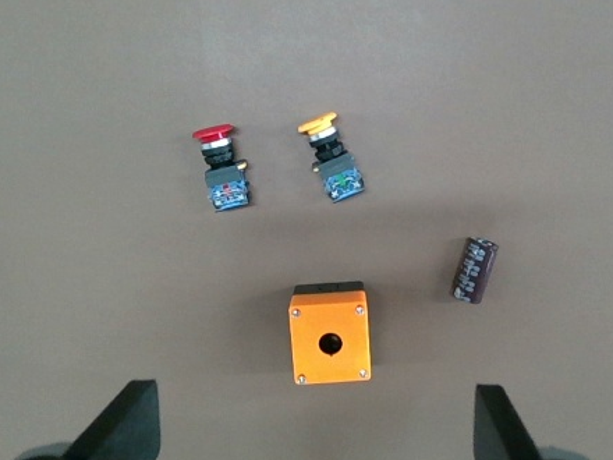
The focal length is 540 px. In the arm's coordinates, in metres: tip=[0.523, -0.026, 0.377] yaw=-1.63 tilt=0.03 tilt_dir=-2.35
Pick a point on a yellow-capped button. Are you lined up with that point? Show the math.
Yellow-capped button: at (330, 161)
Going straight down, the gripper lands at: (333, 208)
Offset right in the picture ~ -0.001 m
Offset up in the picture ~ 0.049 m
Picture right, in the arm's axes = (cos(yaw), sin(yaw)) = (cos(-1.63), sin(-1.63)) = (-0.059, -0.998)
Picture up, in the arm's axes = (-sin(yaw), cos(yaw)) = (0.998, -0.059)
Move = offset right * picture right + offset up * picture up = -0.001 * (-0.059, -0.998) + 0.049 * (0.998, -0.059) = (0.049, -0.002) m
Target = tip + move = (0.523, -0.026) + (0.049, -0.002) = (0.572, -0.028) m
Distance to move = sqrt(0.049**2 + (-0.002)**2) = 0.049 m
Lined up (within 0.02 m)? 0.049 >= 0.02, so no
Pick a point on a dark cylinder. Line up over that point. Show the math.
Dark cylinder: at (472, 269)
Going straight down, the gripper lands at: (333, 208)
Offset right in the picture ~ 0.138 m
Offset up in the picture ~ -0.061 m
Picture right, in the arm's axes = (cos(yaw), sin(yaw)) = (cos(-1.63), sin(-1.63)) = (-0.059, -0.998)
Picture up, in the arm's axes = (-sin(yaw), cos(yaw)) = (0.998, -0.059)
Move = offset right * picture right + offset up * picture up = 0.138 * (-0.059, -0.998) + (-0.061) * (0.998, -0.059) = (-0.069, -0.134) m
Target = tip + move = (0.523, -0.026) + (-0.069, -0.134) = (0.454, -0.160) m
Distance to move = sqrt((-0.069)**2 + (-0.134)**2) = 0.151 m
Lined up before moving (within 0.02 m)? 0.151 >= 0.02, so no
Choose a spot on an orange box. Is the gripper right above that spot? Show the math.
Orange box: at (328, 336)
Going straight down, the gripper lands at: (333, 208)
Offset right in the picture ~ -0.006 m
Offset up in the picture ~ -0.118 m
Picture right, in the arm's axes = (cos(yaw), sin(yaw)) = (cos(-1.63), sin(-1.63)) = (-0.059, -0.998)
Picture up, in the arm's axes = (-sin(yaw), cos(yaw)) = (0.998, -0.059)
Move = offset right * picture right + offset up * picture up = -0.006 * (-0.059, -0.998) + (-0.118) * (0.998, -0.059) = (-0.117, 0.013) m
Target = tip + move = (0.523, -0.026) + (-0.117, 0.013) = (0.406, -0.013) m
Distance to move = sqrt((-0.117)**2 + 0.013**2) = 0.118 m
Lined up (within 0.02 m)? 0.118 >= 0.02, so no
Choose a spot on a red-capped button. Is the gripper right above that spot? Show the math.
Red-capped button: at (223, 165)
Going straight down, the gripper lands at: (333, 208)
Offset right in the picture ~ -0.102 m
Offset up in the picture ~ 0.046 m
Picture right, in the arm's axes = (cos(yaw), sin(yaw)) = (cos(-1.63), sin(-1.63)) = (-0.059, -0.998)
Picture up, in the arm's axes = (-sin(yaw), cos(yaw)) = (0.998, -0.059)
Move = offset right * picture right + offset up * picture up = -0.102 * (-0.059, -0.998) + 0.046 * (0.998, -0.059) = (0.052, 0.099) m
Target = tip + move = (0.523, -0.026) + (0.052, 0.099) = (0.575, 0.073) m
Distance to move = sqrt(0.052**2 + 0.099**2) = 0.112 m
Lined up (within 0.02 m)? 0.112 >= 0.02, so no
